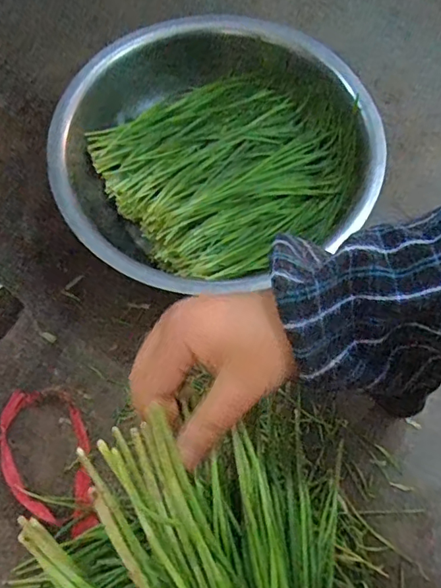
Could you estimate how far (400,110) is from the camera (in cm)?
97.1

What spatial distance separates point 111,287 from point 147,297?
63 millimetres

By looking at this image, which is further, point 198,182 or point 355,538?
point 198,182

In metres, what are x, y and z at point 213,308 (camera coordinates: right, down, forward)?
(-0.004, 0.008, 0.281)

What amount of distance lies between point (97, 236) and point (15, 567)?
0.454 metres

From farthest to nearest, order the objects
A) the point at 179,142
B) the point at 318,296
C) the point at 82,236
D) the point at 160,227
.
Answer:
the point at 179,142
the point at 160,227
the point at 82,236
the point at 318,296

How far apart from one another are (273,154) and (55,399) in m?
0.523

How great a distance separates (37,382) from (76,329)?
0.098m

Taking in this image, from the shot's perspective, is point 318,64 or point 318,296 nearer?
point 318,296

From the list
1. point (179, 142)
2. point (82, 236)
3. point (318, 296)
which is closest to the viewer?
point (318, 296)

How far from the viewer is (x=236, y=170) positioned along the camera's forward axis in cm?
82.6

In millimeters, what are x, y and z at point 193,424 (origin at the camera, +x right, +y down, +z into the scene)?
(-14, 69, 275)

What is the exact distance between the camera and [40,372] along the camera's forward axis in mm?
797

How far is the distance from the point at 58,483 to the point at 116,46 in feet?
2.261

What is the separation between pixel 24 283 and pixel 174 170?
0.308m

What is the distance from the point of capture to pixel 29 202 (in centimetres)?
89.1

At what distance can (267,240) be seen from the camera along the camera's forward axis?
2.527ft

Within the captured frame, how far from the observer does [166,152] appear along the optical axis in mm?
858

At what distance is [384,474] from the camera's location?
0.749 metres

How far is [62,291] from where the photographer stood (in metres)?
0.839

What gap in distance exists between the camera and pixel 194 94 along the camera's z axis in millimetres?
935

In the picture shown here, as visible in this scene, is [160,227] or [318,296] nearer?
[318,296]

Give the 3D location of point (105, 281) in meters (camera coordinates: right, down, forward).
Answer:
(-0.188, -0.022, 0.838)
